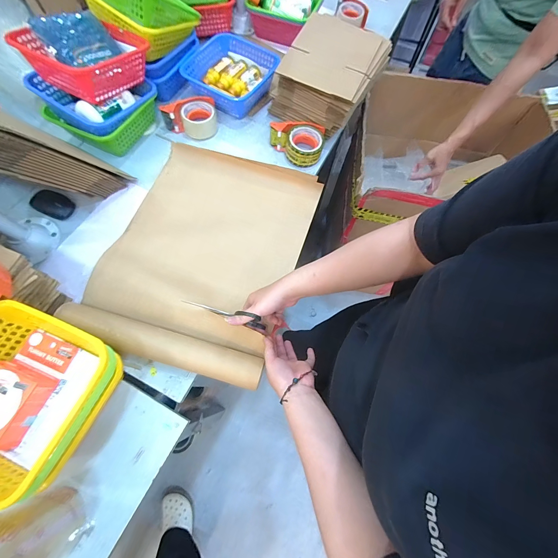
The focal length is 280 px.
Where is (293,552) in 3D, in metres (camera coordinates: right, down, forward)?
(0.057, 1.061, 1.079)

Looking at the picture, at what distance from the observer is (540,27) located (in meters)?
0.688

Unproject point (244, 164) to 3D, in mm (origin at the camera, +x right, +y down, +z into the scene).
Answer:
(-90, -294, 717)

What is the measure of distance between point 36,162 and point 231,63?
630 mm

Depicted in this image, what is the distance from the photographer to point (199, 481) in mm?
1113

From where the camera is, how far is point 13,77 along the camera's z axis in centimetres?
73.9

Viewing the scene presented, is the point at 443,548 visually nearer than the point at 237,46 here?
Yes

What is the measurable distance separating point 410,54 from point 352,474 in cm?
277.7

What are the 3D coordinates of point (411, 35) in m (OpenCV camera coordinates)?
(0.924, -1.697, 1.938)

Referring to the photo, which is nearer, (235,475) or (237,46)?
(237,46)

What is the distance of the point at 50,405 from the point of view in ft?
1.475

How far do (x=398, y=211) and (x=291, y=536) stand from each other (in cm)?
128.5

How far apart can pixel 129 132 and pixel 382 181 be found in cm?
93.7

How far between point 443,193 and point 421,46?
5.931ft

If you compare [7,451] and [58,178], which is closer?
[7,451]

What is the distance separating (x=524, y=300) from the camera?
0.189 meters

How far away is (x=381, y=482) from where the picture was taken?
225 mm

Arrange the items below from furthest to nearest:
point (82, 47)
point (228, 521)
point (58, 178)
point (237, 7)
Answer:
point (228, 521)
point (237, 7)
point (82, 47)
point (58, 178)

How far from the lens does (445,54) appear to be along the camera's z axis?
3.331 ft

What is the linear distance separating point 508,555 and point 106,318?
1.989 feet

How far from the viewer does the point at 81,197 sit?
68.3 cm

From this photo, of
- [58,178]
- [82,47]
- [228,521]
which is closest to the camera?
[58,178]

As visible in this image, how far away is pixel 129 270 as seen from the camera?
585mm
